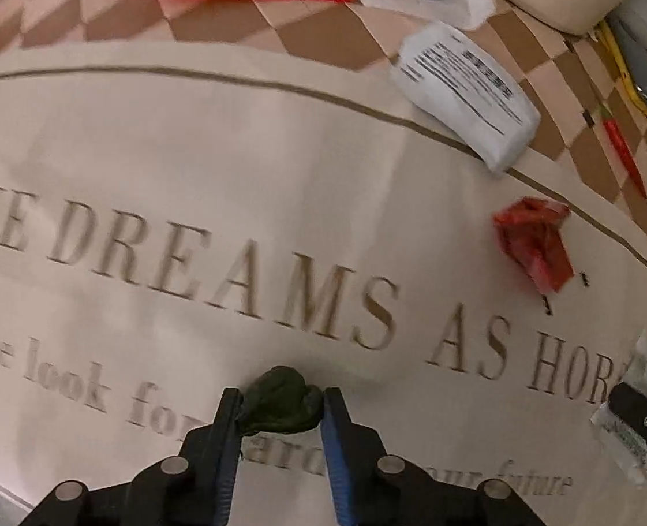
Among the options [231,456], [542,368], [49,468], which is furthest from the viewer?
[542,368]

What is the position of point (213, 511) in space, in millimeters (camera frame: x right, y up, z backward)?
(-21, -49, -55)

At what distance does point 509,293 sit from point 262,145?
13.0 centimetres

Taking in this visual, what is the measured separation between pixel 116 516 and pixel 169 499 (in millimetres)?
13

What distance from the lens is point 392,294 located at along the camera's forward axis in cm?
14.2

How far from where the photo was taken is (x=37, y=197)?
0.123 metres

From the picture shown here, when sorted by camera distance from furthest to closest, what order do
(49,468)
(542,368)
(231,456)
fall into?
1. (542,368)
2. (49,468)
3. (231,456)

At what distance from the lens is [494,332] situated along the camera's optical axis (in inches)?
5.81

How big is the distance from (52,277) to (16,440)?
0.085 metres

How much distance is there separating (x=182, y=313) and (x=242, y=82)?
10.6 centimetres

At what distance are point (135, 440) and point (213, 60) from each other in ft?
0.577

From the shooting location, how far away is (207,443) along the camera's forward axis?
0.079 m

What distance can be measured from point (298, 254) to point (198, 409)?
7.3cm

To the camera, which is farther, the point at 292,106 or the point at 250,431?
the point at 292,106

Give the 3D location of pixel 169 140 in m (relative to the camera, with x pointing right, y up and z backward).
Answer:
(-0.064, 0.055, -0.136)

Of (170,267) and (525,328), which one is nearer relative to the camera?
(170,267)

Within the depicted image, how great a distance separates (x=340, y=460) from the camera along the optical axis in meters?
0.078

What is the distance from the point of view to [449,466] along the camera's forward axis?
5.36 inches

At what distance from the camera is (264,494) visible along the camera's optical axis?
0.405ft

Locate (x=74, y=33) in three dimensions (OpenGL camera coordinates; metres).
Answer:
(-0.140, 0.146, -0.139)

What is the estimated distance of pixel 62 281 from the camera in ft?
0.400

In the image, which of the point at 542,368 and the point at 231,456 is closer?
the point at 231,456

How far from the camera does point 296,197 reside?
14.1 cm
